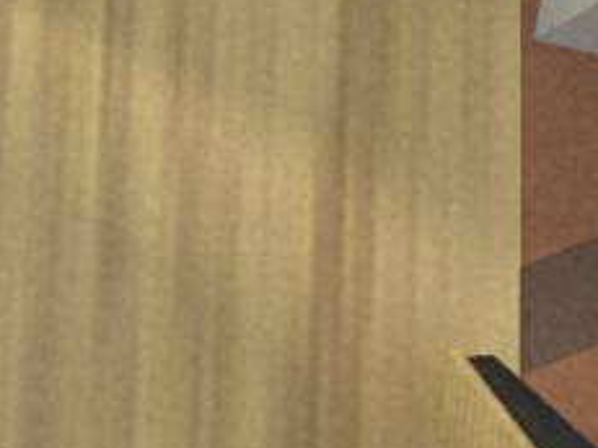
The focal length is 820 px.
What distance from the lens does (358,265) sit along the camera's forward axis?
0.113 m

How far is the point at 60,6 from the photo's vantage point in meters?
0.107

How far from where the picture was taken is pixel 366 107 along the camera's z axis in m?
0.115

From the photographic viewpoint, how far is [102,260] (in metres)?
0.106

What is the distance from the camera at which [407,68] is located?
0.116m

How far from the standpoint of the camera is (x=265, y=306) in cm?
11.1

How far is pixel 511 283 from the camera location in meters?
0.118

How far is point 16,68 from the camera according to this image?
0.346 ft
